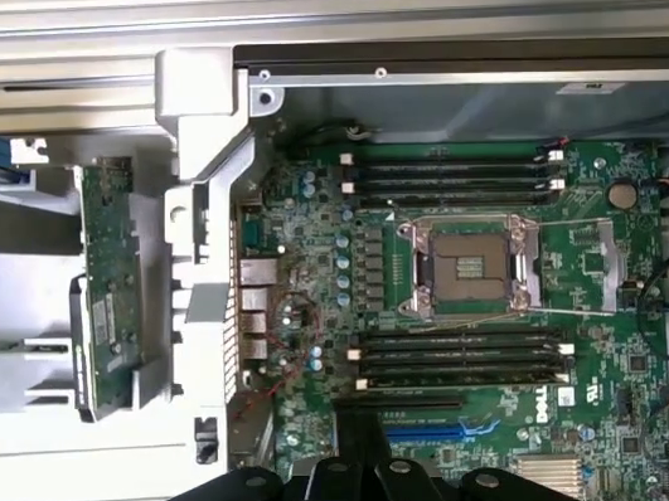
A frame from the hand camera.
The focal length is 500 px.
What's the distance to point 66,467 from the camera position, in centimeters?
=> About 37.1 cm
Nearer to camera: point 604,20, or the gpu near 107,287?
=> The gpu near 107,287
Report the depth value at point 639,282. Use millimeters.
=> About 362 mm
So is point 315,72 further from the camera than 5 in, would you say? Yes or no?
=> Yes
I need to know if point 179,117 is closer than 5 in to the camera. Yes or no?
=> No
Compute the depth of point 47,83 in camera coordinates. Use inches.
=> About 14.8 in
